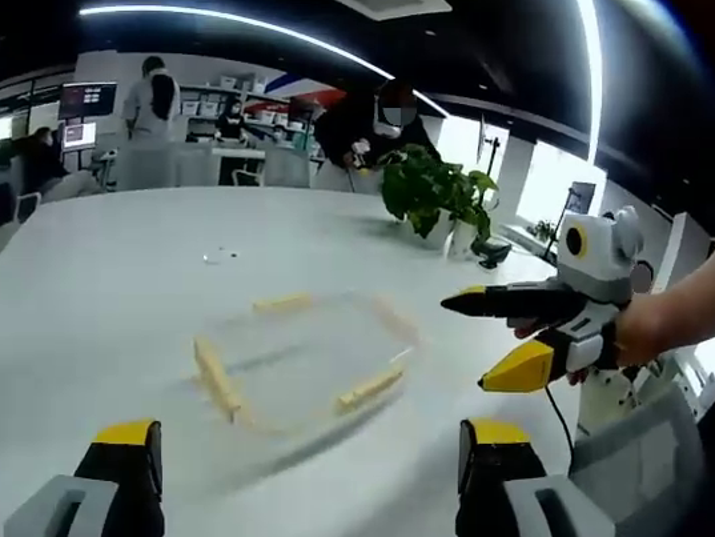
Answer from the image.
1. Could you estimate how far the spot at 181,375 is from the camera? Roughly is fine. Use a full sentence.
The spot at 181,375 has a depth from the camera of 21 cm.
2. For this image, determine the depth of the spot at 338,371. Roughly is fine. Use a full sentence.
The distance between the lens and the spot at 338,371 is 28 cm.
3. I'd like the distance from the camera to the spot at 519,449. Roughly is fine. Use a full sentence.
Seen from the camera, the spot at 519,449 lies at a depth of 7 cm.
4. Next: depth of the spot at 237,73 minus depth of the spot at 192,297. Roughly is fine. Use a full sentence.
From the viewpoint, the spot at 237,73 is farther than the spot at 192,297 by approximately 369 cm.
